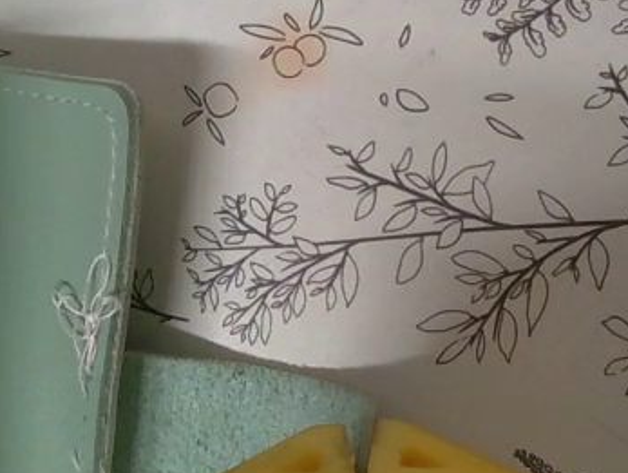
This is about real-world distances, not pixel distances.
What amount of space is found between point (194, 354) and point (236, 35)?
0.052 m

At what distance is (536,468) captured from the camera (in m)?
0.102

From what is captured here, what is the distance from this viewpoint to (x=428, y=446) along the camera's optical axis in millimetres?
84

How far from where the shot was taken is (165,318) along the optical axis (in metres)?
0.118

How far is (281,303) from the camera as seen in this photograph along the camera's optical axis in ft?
0.368

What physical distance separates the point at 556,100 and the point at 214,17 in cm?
5.5

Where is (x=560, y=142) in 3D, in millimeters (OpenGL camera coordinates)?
(35, 13, -98)

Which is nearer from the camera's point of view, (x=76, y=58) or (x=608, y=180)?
(x=608, y=180)

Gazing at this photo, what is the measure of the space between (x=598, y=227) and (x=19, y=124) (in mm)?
86

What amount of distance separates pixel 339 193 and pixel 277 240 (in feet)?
0.041

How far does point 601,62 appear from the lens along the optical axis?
0.095 m

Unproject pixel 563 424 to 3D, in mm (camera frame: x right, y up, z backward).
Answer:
(36, -27, -100)

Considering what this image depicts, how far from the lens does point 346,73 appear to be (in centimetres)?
10.6

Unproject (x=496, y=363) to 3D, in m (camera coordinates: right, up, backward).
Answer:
(0.027, -0.018, -0.103)

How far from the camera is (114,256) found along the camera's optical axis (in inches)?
4.10

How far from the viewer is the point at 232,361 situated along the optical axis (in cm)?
11.5

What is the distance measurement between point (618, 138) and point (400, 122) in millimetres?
31

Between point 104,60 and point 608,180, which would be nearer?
point 608,180

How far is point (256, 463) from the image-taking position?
82 mm

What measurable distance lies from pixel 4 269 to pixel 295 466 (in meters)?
0.059

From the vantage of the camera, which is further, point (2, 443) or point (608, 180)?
point (2, 443)
